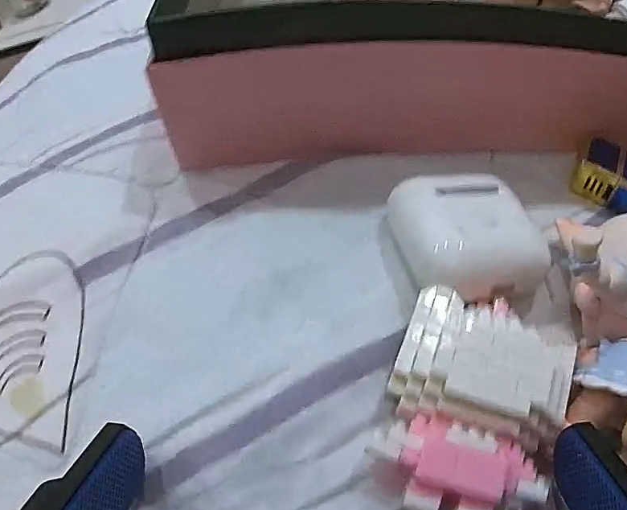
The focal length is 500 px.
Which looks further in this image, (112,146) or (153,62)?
(112,146)

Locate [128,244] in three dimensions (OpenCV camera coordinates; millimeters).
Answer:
(-59, -4, 150)

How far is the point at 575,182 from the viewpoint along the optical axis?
0.155 m

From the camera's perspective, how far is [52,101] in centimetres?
19.8

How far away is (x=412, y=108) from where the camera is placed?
15.2 cm

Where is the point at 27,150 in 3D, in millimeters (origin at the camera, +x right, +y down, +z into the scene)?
(-120, -45, 180)

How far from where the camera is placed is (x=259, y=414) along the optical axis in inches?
4.70

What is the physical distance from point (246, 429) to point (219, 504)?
2.0 centimetres

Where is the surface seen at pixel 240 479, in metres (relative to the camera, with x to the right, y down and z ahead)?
(-0.018, 0.054, 0.110)

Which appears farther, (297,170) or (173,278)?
(297,170)

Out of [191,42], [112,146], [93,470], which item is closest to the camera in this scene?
[93,470]

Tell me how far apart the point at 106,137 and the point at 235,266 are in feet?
0.277

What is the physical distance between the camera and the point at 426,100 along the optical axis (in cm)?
15.0

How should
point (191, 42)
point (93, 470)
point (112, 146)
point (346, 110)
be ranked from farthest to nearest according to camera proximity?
point (112, 146) → point (346, 110) → point (191, 42) → point (93, 470)

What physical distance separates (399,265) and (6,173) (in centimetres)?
16.0

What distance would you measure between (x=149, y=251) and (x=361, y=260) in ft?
0.215

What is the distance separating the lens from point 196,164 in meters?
0.167

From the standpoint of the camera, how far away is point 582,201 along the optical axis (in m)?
0.155

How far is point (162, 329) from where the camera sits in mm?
134

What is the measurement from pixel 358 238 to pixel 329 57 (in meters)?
0.055

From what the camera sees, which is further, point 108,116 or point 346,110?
point 108,116

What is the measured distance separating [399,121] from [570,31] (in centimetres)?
6.4

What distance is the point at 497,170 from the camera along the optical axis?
16.3 centimetres
